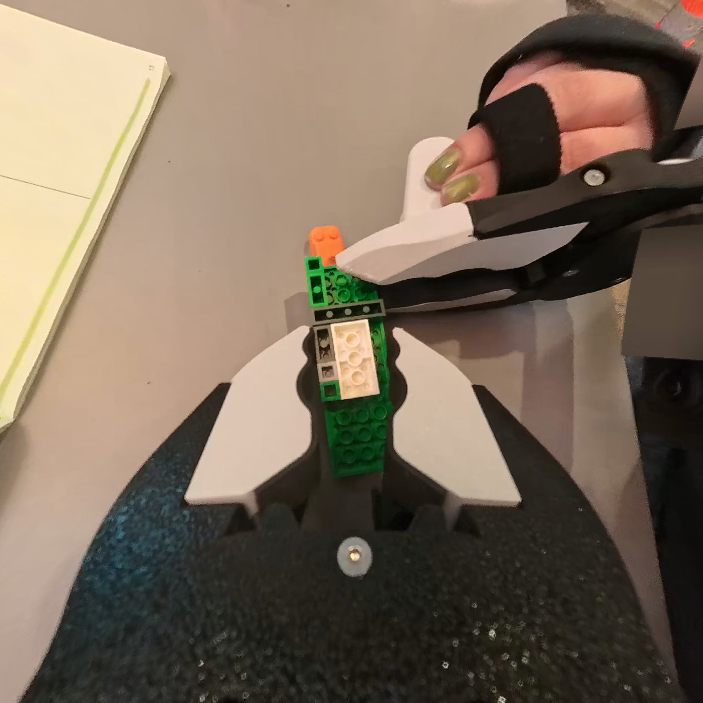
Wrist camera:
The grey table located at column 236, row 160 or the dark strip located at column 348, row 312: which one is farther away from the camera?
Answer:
The grey table
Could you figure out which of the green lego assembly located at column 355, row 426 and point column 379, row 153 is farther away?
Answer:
Point column 379, row 153
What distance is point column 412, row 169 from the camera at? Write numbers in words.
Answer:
One hundred twenty-one millimetres
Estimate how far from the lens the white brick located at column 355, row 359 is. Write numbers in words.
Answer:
One hundred twenty-six millimetres
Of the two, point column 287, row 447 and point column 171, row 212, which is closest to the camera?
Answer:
Point column 287, row 447
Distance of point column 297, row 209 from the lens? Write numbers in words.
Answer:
One hundred seventy-one millimetres
